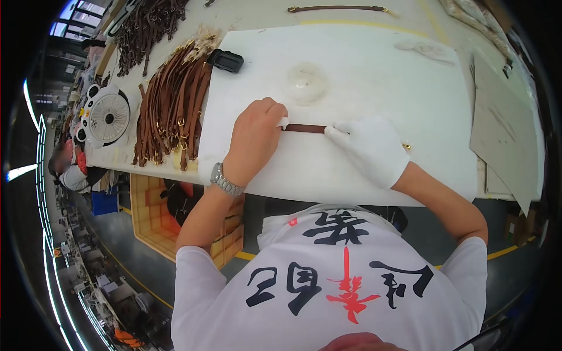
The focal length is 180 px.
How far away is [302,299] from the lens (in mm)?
174

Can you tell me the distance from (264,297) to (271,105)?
0.990 feet

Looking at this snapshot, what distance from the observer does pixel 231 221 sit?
41.17 inches

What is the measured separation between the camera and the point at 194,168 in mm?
430

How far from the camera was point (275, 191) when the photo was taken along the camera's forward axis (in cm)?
39.5

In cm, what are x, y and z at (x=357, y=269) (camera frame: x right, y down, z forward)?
(9.8, 12.6, 20.6)

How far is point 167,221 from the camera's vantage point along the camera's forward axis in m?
1.353

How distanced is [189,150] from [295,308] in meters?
0.431

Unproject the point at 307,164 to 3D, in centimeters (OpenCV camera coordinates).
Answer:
(4.6, -2.3, 36.3)

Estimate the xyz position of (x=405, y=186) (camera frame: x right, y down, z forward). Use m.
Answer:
(0.209, 0.018, 0.261)

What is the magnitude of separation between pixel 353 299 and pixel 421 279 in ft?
0.333

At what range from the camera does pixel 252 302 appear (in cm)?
18.6

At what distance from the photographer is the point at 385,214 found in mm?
388

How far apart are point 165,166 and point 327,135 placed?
47.6 cm

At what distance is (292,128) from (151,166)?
0.494 meters

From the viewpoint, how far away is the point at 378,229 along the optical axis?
0.285 metres

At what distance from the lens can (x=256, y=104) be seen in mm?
306
